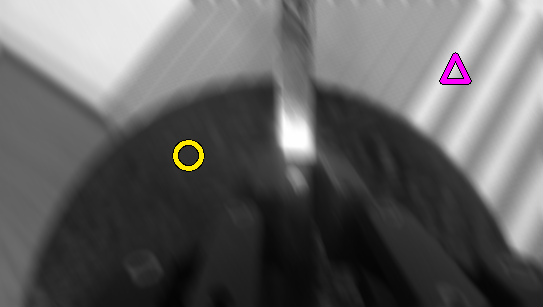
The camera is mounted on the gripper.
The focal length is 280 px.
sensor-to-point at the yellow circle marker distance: 0.134 m
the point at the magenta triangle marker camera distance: 0.157 m
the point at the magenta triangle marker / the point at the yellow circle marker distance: 0.154 m
